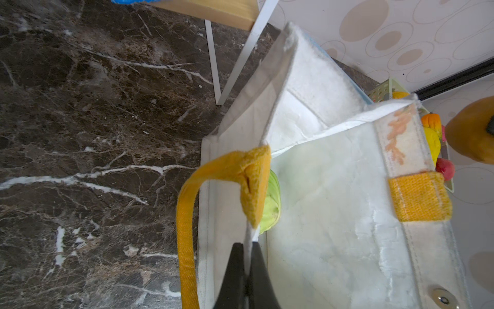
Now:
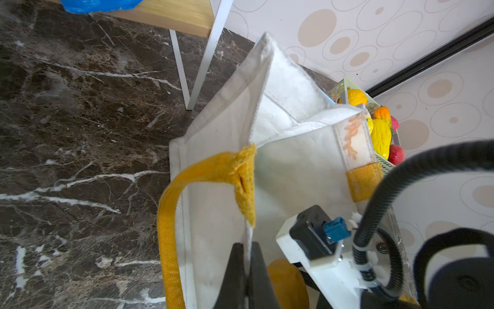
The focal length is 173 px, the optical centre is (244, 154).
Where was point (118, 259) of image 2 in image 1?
[144, 249]
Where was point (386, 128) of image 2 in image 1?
[434, 138]
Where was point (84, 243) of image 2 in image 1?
[114, 230]
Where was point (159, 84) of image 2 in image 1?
[191, 77]
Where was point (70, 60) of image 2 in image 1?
[110, 50]
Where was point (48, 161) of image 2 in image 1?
[87, 148]
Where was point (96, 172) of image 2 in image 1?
[129, 162]
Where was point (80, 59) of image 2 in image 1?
[120, 49]
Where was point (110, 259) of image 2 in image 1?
[136, 249]
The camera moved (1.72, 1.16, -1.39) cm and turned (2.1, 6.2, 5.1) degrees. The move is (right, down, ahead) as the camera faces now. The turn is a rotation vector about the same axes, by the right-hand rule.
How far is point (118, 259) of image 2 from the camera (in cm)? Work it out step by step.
In image 1: (144, 249)
Lens distortion: small, but non-square pixels can throw off triangulation
Estimated depth ~ 22.4 cm
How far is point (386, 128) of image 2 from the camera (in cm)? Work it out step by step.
In image 1: (434, 138)
Lens distortion: small
Without the rotation = (434, 138) rotated by (-2.1, -6.2, -5.1) degrees = (395, 131)
Parallax in x = 395 - 386 = 9 px, too small to triangulate
Estimated depth ~ 53.1 cm
